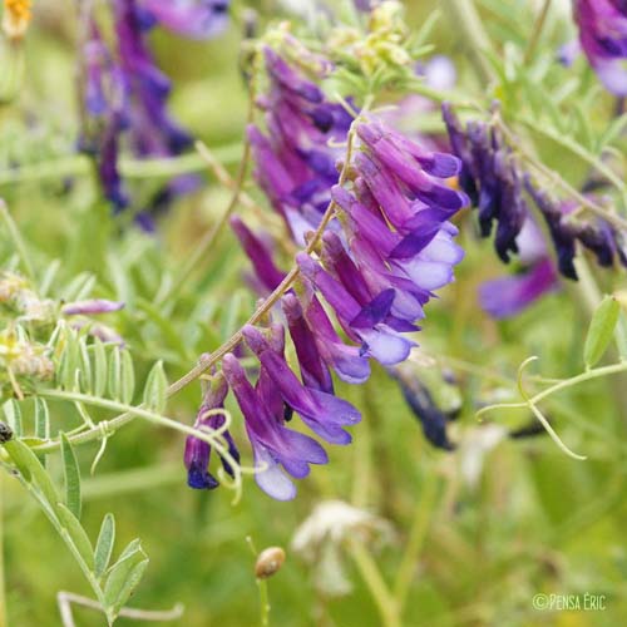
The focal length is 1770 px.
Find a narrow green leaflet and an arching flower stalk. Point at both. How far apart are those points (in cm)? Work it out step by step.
Narrow green leaflet: at (70, 477), depth: about 19.4 cm
Arching flower stalk: at (337, 279), depth: about 19.9 cm
Offset in the image plane: about 3.7 cm
Depth offset = 19.9 - 19.4 = 0.5 cm
Straight-line distance = sqrt(offset in the image plane^2 + depth offset^2) = sqrt(3.7^2 + 0.5^2) = 3.7 cm
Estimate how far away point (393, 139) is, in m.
0.20
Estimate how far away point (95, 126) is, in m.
0.30
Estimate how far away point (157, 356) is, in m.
0.26
